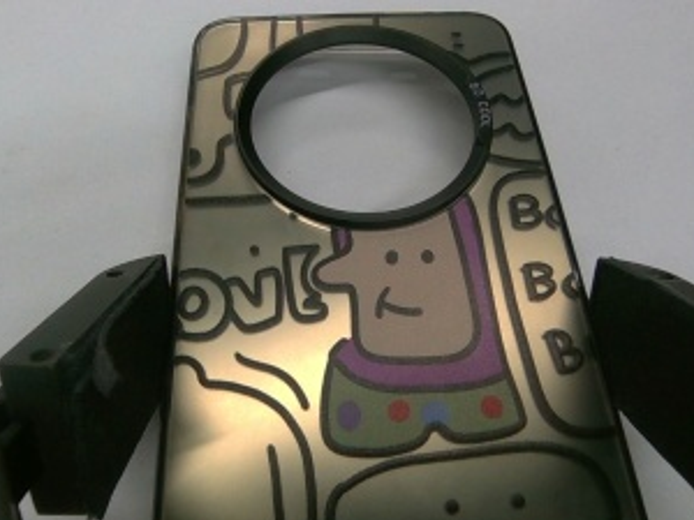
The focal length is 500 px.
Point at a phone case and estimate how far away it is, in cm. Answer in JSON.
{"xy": [392, 424], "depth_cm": 7.7}
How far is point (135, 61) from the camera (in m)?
0.133
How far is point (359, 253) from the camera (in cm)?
8.9
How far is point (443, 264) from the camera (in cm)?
8.8
